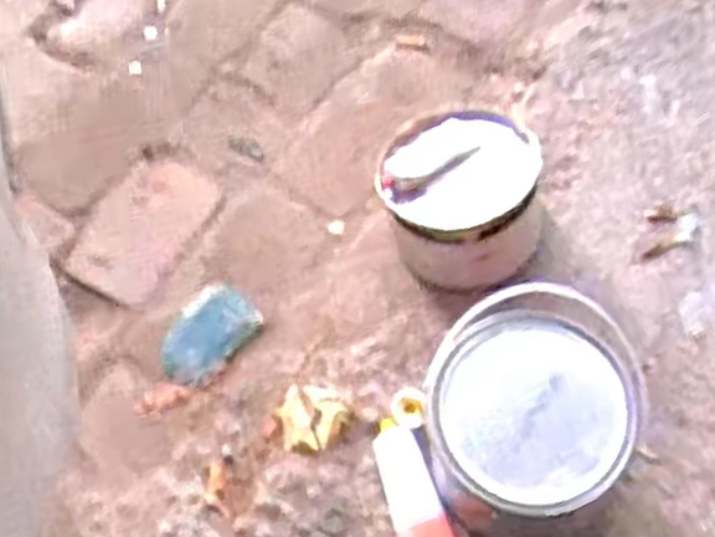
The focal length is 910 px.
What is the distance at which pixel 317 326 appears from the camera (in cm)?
90.0

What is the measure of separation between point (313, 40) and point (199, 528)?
56.6 cm

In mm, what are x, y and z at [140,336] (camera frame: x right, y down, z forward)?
(-218, 68, 917)

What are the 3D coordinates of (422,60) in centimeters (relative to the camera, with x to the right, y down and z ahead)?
(7.6, -24.2, 106.1)

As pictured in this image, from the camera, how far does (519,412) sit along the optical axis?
0.703 metres

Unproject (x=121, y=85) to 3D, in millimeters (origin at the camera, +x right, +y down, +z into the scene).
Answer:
(-275, -213, 1059)

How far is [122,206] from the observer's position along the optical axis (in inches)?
38.89

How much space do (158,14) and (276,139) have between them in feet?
0.757

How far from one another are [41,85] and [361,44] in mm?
376

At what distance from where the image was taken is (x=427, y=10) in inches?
42.53

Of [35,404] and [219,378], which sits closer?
[35,404]

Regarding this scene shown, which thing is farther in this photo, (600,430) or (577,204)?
(577,204)

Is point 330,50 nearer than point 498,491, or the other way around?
point 498,491

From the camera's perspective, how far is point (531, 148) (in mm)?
866

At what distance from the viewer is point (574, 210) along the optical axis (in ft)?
3.131

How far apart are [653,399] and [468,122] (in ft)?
1.056

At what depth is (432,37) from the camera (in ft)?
3.506

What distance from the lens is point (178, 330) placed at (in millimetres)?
911

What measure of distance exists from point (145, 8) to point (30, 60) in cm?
14.9

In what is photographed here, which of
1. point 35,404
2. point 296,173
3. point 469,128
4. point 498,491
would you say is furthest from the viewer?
point 296,173

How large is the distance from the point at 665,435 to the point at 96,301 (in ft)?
1.901

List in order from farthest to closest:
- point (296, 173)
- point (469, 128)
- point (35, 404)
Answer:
1. point (296, 173)
2. point (469, 128)
3. point (35, 404)

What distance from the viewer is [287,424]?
0.861 m
